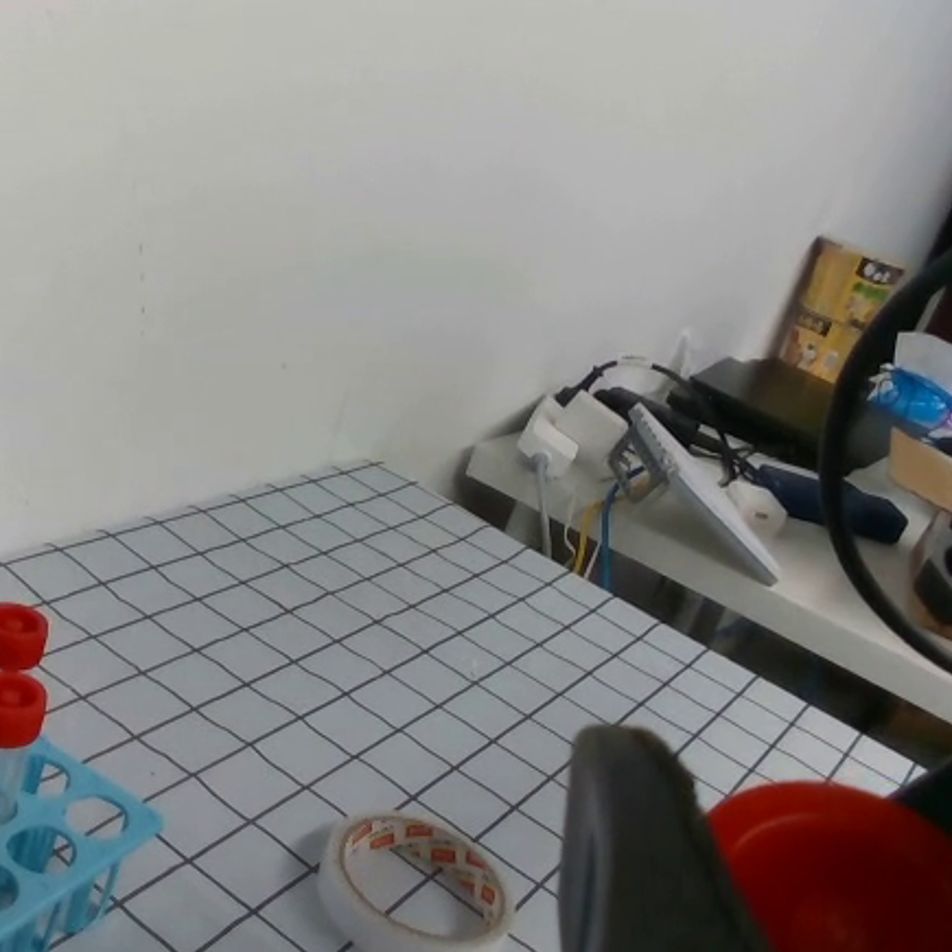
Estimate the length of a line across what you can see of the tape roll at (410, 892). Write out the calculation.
Real span ≈ 8.3 cm
Endpoints: (327, 851), (505, 940)
Apparent span = sqrt((505 - 327)^2 + (940 - 851)^2) = 199 px
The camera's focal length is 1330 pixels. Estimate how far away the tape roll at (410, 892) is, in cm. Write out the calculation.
Depth = focal length * real span / apparent span = 1330 * 8.3 / 199 = 55.5 cm
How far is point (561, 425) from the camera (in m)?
1.283
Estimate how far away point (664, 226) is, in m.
1.306
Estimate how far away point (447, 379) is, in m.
1.105
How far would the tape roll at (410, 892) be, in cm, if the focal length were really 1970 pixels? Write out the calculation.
Depth = focal length * real span / apparent span = 1970 * 8.3 / 199 = 82.2 cm
